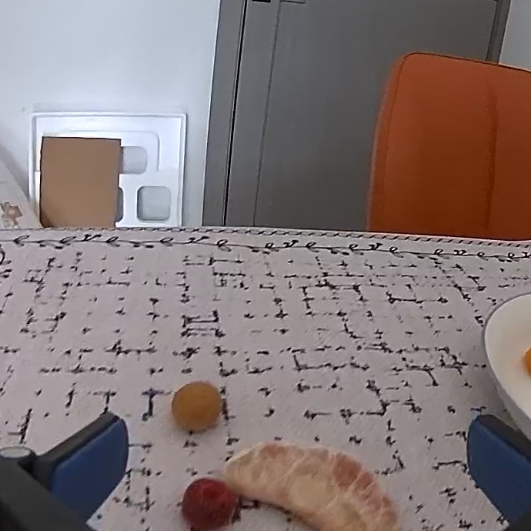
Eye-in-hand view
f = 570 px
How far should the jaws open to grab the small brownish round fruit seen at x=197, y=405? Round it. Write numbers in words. three centimetres
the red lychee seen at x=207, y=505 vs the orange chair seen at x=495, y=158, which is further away the orange chair
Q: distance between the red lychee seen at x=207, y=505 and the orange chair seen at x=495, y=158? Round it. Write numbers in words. seventy-six centimetres
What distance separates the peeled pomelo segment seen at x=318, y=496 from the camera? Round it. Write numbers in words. twenty-five centimetres
